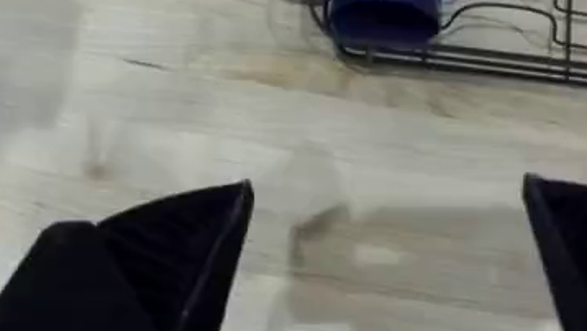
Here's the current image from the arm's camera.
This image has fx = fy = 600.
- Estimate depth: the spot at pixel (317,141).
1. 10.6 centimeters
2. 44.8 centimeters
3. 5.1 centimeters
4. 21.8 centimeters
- 2
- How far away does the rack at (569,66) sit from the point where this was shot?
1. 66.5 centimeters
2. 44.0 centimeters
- 2
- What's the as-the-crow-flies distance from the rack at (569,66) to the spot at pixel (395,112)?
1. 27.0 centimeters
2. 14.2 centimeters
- 2
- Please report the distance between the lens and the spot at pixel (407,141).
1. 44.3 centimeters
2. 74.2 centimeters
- 1
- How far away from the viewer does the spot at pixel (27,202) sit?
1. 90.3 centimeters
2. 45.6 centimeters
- 2
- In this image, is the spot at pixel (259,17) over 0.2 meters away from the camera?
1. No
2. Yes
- 2
